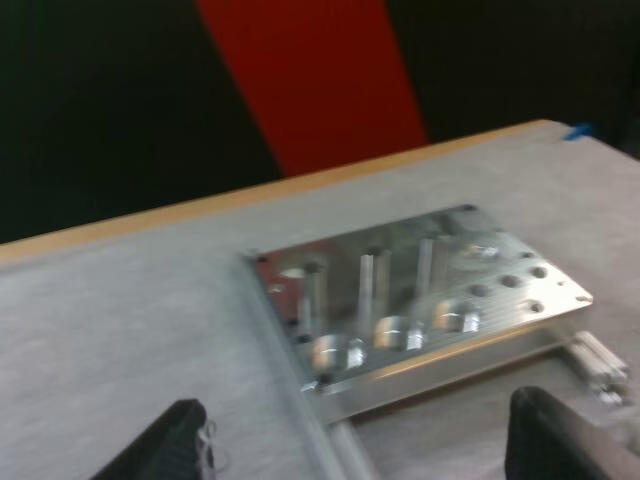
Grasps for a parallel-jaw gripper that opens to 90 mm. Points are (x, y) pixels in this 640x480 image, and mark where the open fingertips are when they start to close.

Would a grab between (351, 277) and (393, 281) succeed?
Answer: Yes

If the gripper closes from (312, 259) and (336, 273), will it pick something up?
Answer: No

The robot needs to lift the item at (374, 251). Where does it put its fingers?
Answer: [[348, 283], [393, 283]]

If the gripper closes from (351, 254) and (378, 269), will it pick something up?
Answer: No

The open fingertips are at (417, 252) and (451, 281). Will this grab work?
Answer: Yes

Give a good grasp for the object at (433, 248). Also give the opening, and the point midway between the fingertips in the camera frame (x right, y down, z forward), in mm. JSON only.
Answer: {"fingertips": [[416, 251], [440, 285]], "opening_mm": 52, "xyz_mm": [82, 14, 525]}

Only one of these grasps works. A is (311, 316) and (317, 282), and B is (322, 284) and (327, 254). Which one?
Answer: A

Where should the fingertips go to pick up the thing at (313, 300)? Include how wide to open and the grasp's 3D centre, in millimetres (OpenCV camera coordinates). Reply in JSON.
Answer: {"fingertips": [[296, 291], [328, 307]], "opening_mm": 35, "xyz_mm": [-17, 39, 490]}

